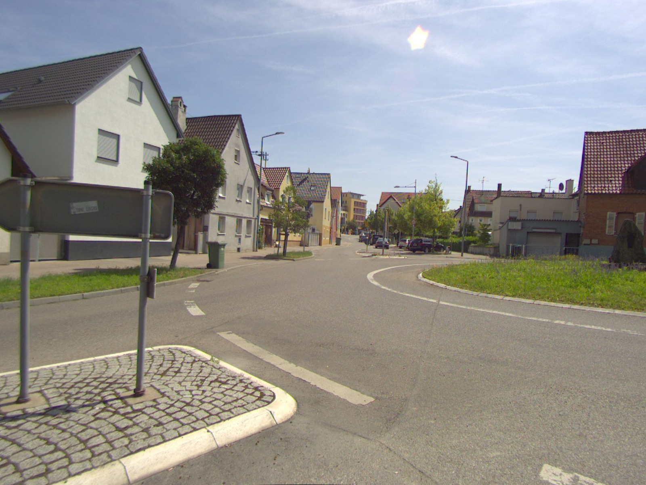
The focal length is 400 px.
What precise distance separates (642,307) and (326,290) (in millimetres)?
6908

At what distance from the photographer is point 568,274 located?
11693 mm

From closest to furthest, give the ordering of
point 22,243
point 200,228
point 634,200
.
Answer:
1. point 22,243
2. point 200,228
3. point 634,200

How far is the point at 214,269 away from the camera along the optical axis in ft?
48.0

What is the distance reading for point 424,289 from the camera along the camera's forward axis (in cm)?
1146

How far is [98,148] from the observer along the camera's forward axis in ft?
53.5

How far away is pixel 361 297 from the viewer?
9.64 meters

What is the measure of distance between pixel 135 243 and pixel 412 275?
518 inches

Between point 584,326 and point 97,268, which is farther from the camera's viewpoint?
point 97,268

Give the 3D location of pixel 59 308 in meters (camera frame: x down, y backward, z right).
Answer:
(1.16, -7.08, -4.83)

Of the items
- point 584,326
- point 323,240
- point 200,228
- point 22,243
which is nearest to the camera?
point 22,243

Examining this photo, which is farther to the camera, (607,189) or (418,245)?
(418,245)

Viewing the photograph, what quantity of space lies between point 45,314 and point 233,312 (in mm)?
3163

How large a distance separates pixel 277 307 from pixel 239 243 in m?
20.1

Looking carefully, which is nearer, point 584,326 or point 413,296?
point 584,326

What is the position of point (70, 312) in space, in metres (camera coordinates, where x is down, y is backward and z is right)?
(1.19, -6.90, -4.51)

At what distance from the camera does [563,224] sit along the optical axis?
3171cm

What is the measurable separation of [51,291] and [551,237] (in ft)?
112

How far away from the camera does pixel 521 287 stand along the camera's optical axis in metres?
11.0

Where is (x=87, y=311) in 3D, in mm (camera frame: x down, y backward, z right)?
(1172, -6905, -4204)

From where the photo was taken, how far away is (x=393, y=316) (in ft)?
24.7

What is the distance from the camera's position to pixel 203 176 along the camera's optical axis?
42.0 ft

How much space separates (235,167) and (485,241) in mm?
27004
